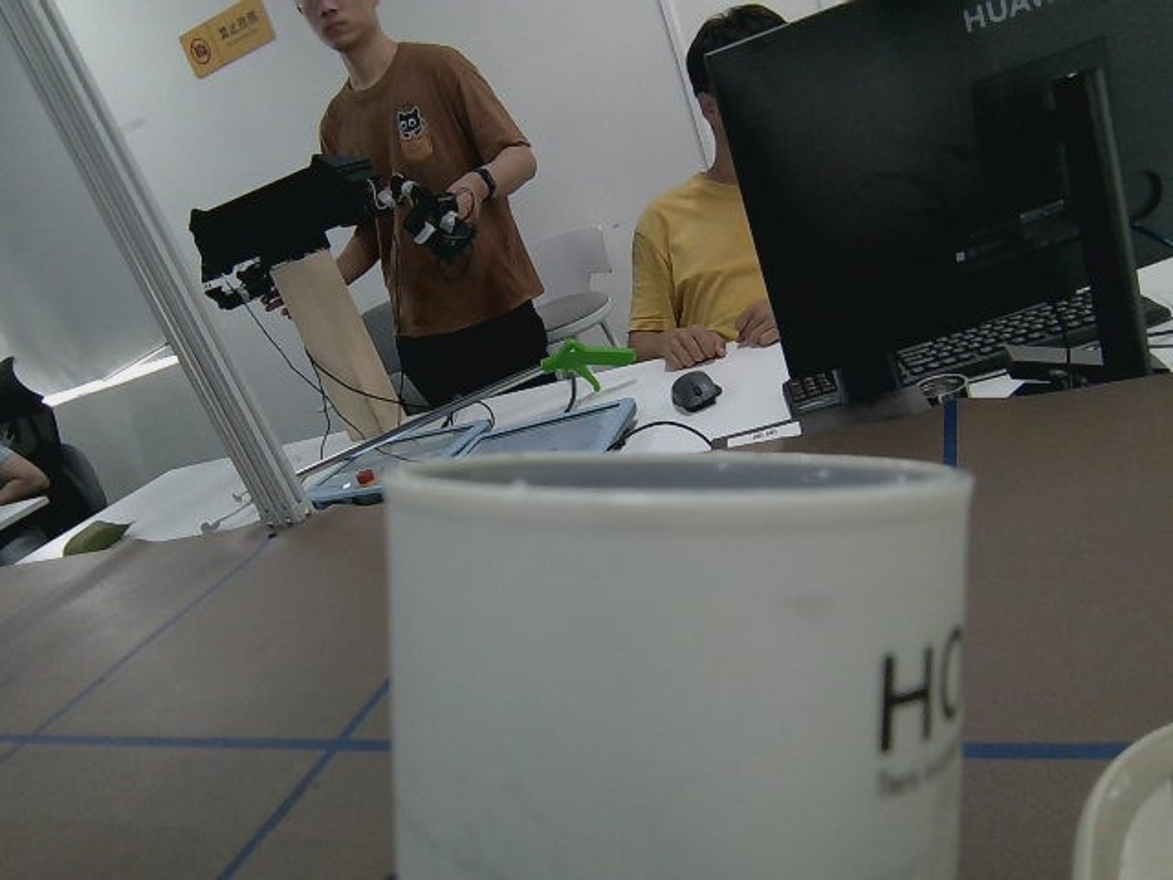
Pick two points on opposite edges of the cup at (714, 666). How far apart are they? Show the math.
True size: about 9.3 cm
Endpoints: (391, 666), (963, 666)
Apparent size = 963 - 391 = 572 px
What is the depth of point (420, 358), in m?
2.17
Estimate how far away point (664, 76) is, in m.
2.54
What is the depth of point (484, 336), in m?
2.12
